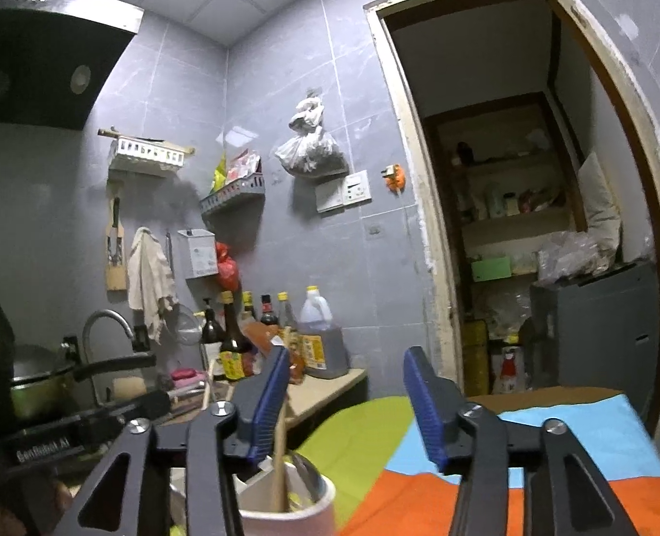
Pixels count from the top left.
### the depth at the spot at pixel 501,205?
Depth: 1.690 metres.

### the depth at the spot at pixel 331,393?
Depth: 0.642 metres.

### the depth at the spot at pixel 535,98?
Depth: 1.424 metres.

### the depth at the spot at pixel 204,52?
Depth: 1.069 metres.

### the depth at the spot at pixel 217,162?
Depth: 1.120 metres.

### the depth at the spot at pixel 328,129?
Depth: 0.857 metres.

